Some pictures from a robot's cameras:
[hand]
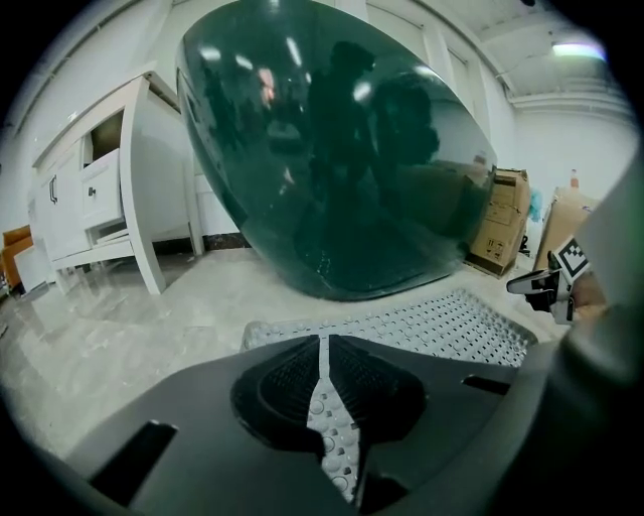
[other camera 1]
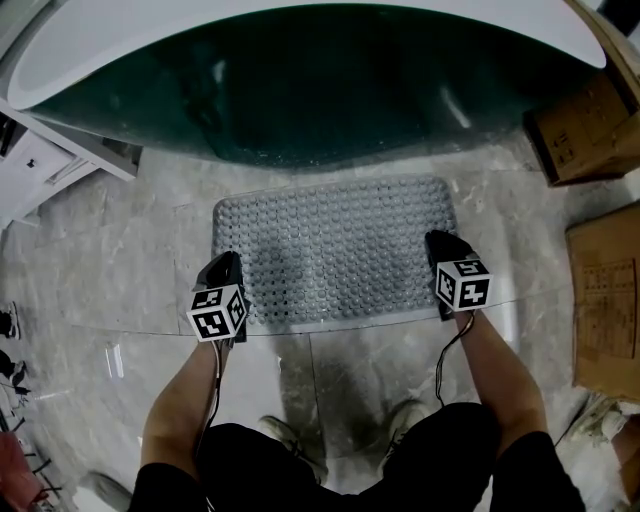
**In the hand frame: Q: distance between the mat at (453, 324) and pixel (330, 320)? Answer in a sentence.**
A string stretched from the mat at (453, 324) to pixel (330, 320) would measure 12.1 inches.

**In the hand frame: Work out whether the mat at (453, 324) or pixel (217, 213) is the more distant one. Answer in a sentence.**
Of the mat at (453, 324) and pixel (217, 213), the more remote from the camera is pixel (217, 213).

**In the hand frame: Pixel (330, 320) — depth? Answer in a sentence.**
From the lens, pixel (330, 320) is about 13.1 inches away.

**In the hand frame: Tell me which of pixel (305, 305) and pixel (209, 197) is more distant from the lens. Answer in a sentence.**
Checking pixel (305, 305) against pixel (209, 197), the farther from the camera turns out to be pixel (209, 197).

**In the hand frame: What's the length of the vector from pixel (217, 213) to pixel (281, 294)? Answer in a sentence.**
The vector from pixel (217, 213) to pixel (281, 294) has a length of 25.7 inches.

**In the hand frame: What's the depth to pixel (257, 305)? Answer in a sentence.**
The camera sees pixel (257, 305) at a depth of 15.3 inches.

